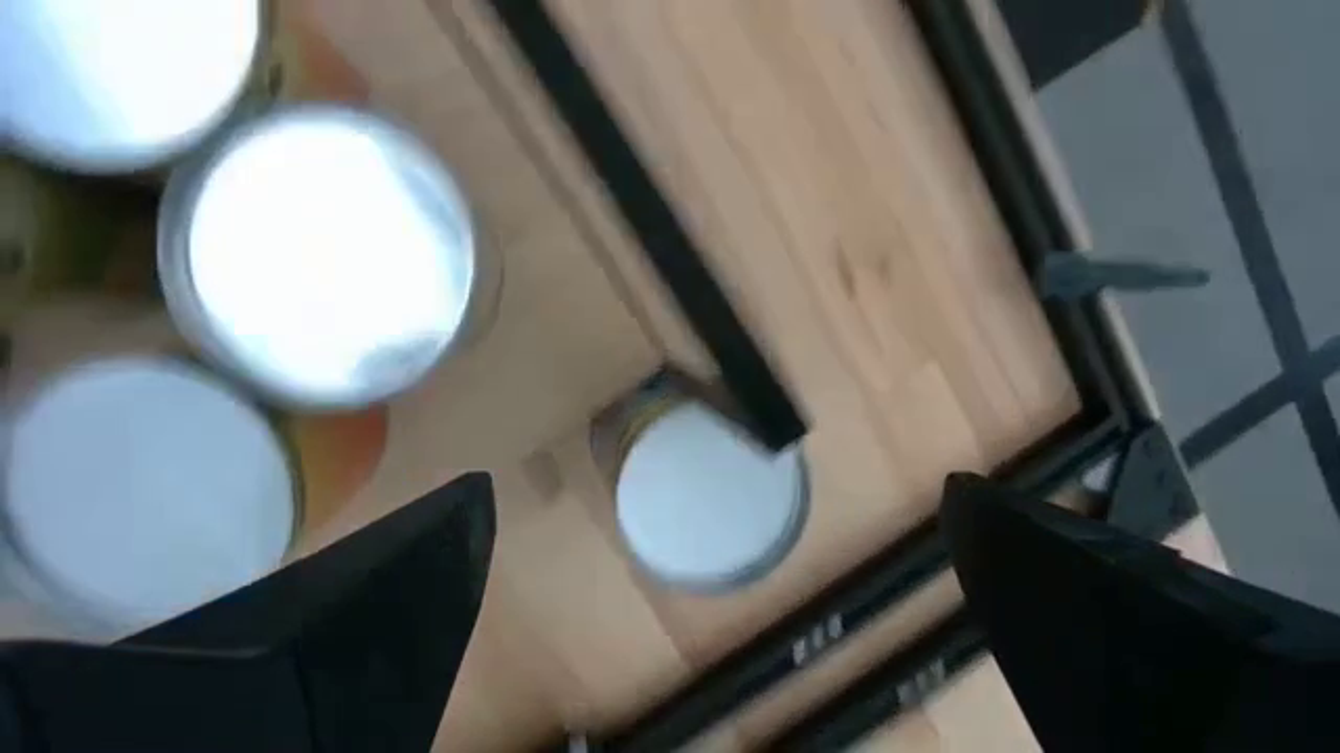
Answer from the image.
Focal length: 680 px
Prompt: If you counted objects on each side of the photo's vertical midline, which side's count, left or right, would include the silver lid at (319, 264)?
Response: Left.

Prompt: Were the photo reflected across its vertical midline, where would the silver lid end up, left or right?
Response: Right.

